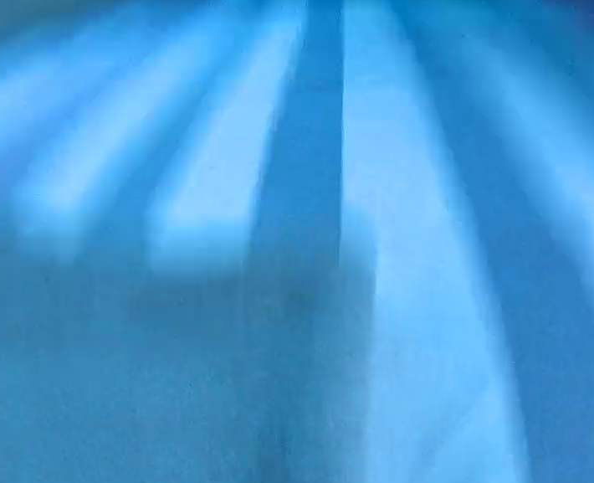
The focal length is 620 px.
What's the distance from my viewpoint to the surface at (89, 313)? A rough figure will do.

Around 0.27 metres.

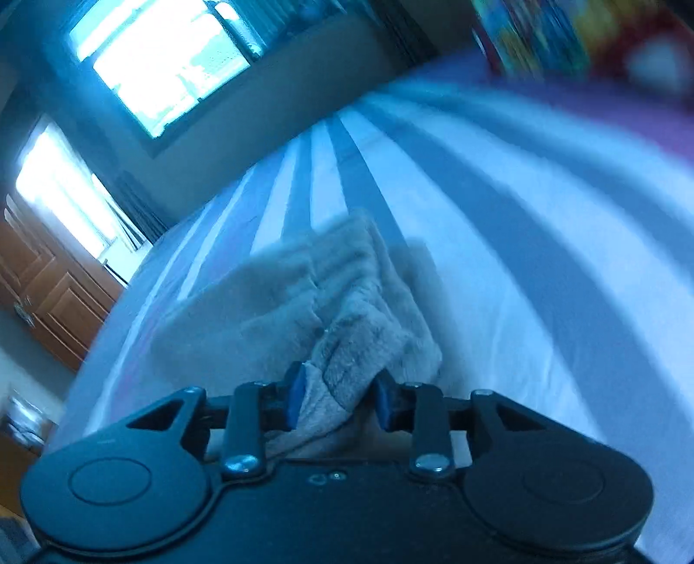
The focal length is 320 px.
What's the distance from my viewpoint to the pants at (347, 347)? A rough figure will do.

Around 0.14 metres.

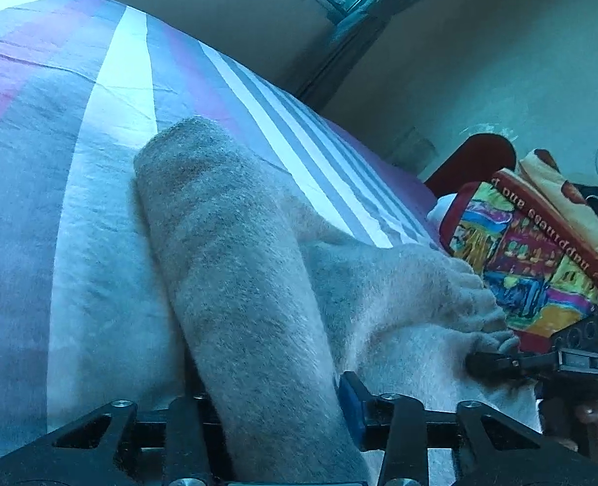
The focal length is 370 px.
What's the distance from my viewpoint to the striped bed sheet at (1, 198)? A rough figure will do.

Around 0.12 metres.

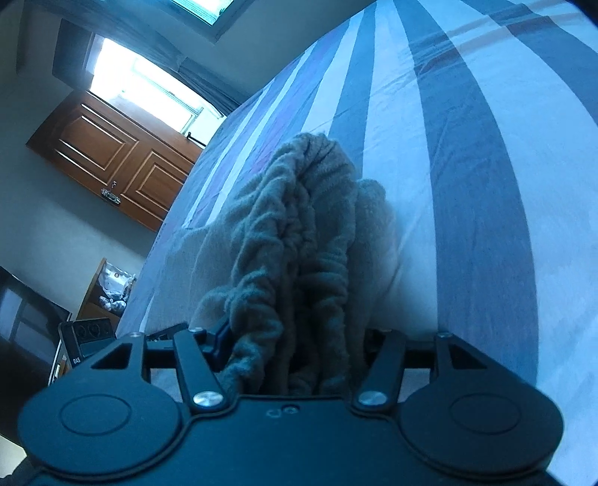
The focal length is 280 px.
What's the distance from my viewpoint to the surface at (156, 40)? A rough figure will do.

Around 1.25 metres.

